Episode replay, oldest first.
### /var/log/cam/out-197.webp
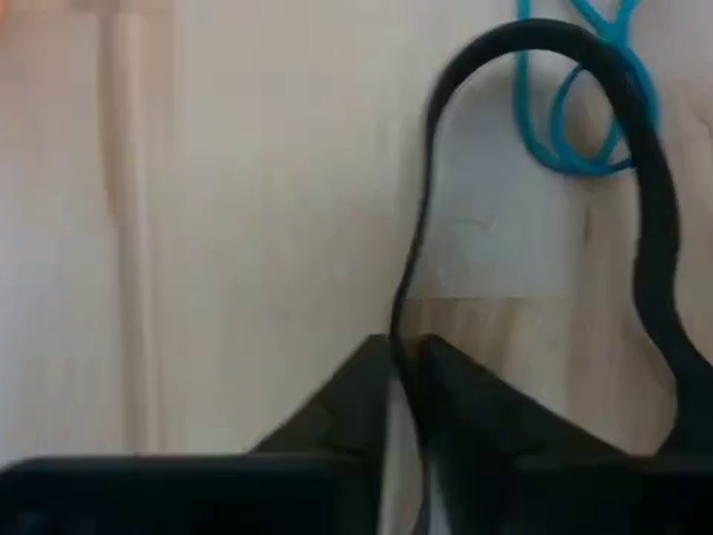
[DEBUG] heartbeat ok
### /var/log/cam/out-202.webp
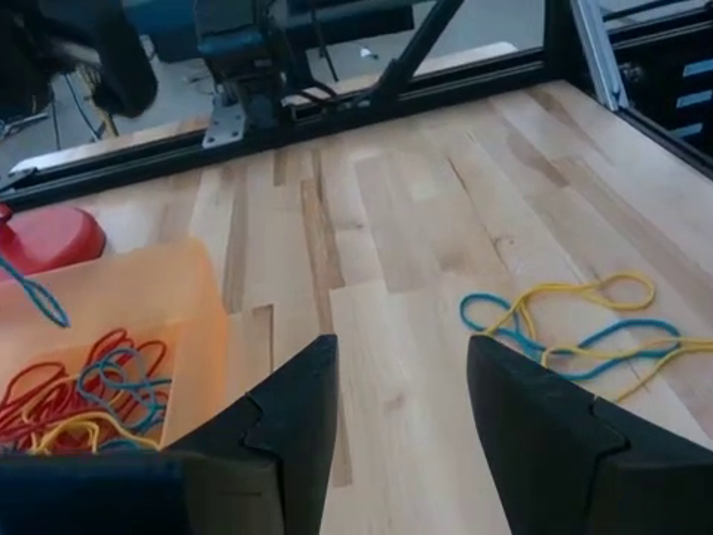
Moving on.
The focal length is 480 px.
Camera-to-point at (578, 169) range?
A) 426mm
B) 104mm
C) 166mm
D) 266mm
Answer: A)
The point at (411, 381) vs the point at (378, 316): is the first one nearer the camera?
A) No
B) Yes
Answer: B)
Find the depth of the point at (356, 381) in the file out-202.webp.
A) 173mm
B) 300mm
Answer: B)
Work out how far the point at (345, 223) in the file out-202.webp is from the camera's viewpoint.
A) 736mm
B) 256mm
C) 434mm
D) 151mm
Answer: C)
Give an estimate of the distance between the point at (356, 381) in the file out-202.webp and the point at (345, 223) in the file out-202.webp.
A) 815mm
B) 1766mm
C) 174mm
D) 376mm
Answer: C)
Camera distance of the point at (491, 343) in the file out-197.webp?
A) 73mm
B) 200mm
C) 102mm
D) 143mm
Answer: C)
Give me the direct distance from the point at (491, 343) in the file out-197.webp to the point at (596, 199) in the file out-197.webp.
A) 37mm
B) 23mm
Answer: A)
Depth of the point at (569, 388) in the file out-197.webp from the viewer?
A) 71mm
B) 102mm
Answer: B)
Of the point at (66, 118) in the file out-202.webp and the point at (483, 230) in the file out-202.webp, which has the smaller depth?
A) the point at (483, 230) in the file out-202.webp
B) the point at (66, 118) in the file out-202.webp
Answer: A)
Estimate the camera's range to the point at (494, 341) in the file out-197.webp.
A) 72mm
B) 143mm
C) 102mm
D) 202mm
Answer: C)
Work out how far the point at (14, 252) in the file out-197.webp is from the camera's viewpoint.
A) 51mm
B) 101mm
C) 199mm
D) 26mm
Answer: B)
